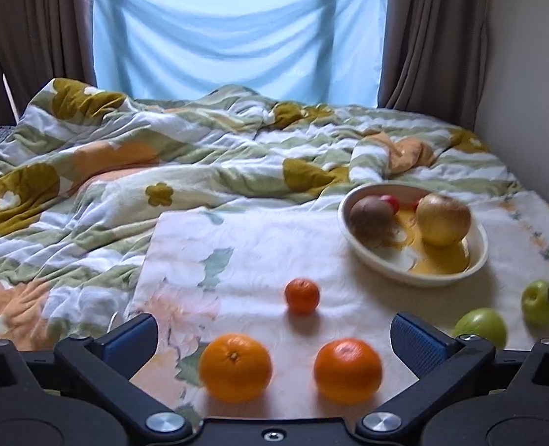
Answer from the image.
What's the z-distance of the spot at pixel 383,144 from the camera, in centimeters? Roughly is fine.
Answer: Approximately 103 cm.
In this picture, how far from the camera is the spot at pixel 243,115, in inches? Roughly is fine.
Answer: Around 47 in.
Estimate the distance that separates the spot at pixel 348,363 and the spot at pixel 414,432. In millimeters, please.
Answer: Roughly 220 mm.
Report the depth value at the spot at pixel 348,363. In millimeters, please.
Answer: Close to 266 mm.
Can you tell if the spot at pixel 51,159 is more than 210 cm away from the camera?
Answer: No.
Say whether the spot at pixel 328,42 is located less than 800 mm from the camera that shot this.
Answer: No.
